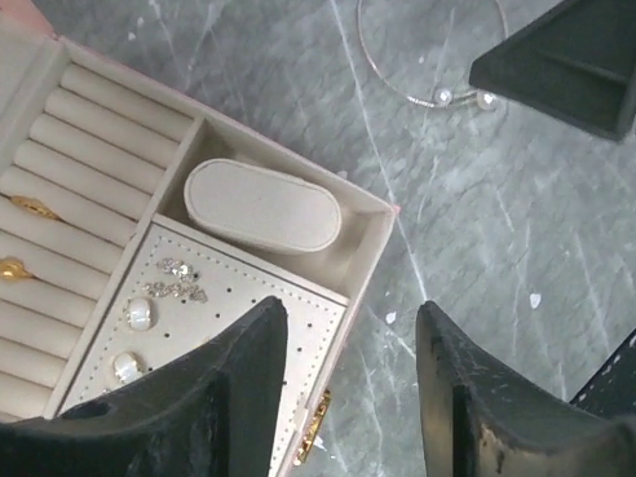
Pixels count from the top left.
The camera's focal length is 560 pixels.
**Question:** Which way should the box at (38,225) slide to reach the farther side edge of the photo, left or right?
**Answer:** right

**Question:** Which way should a virtual pan shift the view, right or left, so that the box at (38,225) drifts toward the centre?
**Answer:** left

